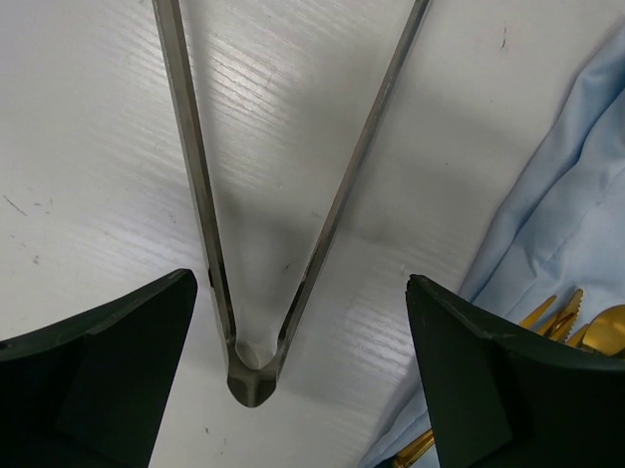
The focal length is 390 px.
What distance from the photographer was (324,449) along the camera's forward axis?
198 millimetres

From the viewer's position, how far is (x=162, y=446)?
0.648 ft

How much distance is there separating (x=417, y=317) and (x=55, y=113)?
0.513ft

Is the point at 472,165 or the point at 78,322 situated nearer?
the point at 78,322

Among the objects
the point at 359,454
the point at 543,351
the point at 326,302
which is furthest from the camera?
the point at 359,454

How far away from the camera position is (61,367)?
0.244 ft

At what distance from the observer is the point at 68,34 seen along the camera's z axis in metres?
0.143

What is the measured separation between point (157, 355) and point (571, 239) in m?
0.154

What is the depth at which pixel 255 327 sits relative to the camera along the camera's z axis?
178 mm

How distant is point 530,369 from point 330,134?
11.2 centimetres

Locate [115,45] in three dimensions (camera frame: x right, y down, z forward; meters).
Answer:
(-0.073, -0.070, 0.144)

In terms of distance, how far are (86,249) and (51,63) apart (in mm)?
74

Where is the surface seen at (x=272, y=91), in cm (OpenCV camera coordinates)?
(-1.5, -5.4, 14.9)

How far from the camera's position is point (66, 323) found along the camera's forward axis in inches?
3.68

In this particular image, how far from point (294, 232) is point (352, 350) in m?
0.062

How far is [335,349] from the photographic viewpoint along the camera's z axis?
18.1 cm

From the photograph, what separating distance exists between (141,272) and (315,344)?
0.084m

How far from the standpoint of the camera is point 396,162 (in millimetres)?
156

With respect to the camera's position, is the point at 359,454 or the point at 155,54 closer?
the point at 155,54

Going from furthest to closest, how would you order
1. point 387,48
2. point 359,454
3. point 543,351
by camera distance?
point 359,454 → point 387,48 → point 543,351

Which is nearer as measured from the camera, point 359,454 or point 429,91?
point 429,91

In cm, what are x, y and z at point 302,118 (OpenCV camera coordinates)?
(-0.4, -4.4, 15.1)

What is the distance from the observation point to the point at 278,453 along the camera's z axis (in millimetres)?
199
